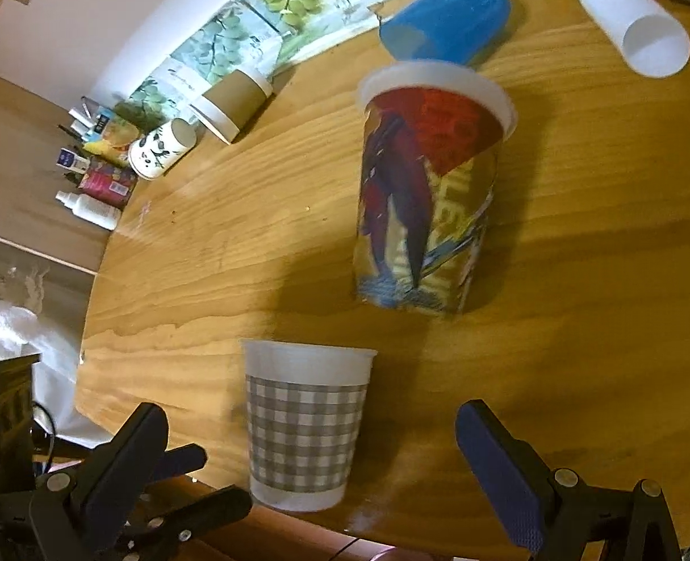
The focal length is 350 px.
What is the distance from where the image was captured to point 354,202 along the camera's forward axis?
0.24 meters

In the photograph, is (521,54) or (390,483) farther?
(521,54)

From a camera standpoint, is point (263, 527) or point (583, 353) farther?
point (263, 527)

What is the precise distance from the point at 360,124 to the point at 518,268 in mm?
173

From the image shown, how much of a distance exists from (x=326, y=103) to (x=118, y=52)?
1.308 feet

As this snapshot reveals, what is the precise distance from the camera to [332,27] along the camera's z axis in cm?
35.2

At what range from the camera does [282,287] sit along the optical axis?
25.5cm

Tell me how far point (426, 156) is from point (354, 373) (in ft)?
0.33

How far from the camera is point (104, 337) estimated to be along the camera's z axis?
1.399ft

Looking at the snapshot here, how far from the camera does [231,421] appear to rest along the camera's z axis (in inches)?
9.51

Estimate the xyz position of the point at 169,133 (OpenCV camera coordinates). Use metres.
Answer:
(-0.227, -0.201, 0.396)

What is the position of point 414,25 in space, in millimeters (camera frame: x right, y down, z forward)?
(51, -174, 190)

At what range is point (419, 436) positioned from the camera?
170 mm

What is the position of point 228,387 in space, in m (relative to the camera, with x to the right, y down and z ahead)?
(-0.090, 0.083, 0.254)

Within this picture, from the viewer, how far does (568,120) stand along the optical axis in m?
0.17

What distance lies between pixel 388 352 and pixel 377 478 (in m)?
0.07

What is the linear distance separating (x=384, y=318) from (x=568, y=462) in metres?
0.13

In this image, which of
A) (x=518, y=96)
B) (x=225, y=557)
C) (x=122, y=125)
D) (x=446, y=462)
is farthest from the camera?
(x=225, y=557)

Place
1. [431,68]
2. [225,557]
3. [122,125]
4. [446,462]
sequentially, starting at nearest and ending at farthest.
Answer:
[431,68], [446,462], [122,125], [225,557]

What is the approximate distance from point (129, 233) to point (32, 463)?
1.416 feet

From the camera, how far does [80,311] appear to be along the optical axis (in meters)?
0.56

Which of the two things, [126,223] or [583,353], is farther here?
[126,223]

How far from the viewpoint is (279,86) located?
1.194 feet
